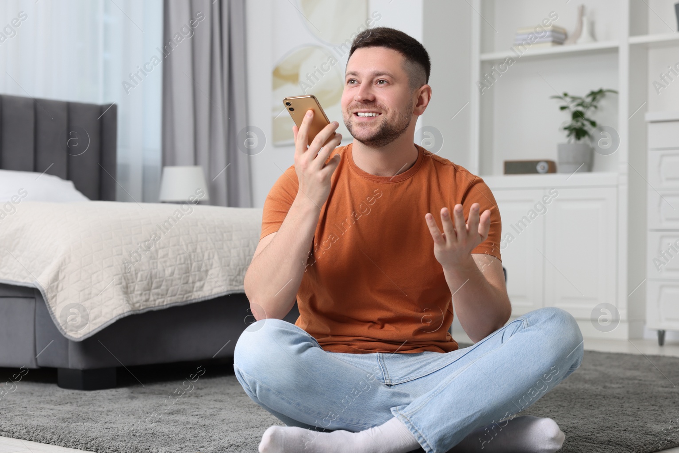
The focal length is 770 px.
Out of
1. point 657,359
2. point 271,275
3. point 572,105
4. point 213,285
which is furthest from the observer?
point 572,105

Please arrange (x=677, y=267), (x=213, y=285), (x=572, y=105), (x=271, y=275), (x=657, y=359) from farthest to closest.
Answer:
(x=572, y=105)
(x=677, y=267)
(x=657, y=359)
(x=213, y=285)
(x=271, y=275)

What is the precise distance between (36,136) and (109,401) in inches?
93.2

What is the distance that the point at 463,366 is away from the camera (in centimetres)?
135

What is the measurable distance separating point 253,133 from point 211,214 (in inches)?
101

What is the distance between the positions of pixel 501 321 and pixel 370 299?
253mm

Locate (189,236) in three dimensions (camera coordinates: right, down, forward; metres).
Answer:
(-0.47, 0.03, 2.40)

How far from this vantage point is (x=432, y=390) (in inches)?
51.2

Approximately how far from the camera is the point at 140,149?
4.58 m

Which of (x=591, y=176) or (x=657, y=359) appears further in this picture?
(x=591, y=176)

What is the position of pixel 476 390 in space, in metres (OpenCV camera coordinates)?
(0.23, 0.28, 1.29)

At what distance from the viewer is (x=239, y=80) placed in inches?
199

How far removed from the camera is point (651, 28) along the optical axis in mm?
4245

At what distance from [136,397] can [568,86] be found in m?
3.30

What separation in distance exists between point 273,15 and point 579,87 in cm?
198

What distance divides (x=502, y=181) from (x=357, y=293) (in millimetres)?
3044

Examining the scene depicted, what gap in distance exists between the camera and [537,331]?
133 cm

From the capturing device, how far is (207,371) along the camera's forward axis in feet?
8.77

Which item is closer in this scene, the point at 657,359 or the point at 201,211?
the point at 201,211

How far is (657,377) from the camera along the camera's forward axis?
102 inches

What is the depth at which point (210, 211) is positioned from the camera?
102 inches

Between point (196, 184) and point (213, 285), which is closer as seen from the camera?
point (213, 285)

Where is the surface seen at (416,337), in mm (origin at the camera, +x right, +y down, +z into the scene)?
(149, 214, 1479)
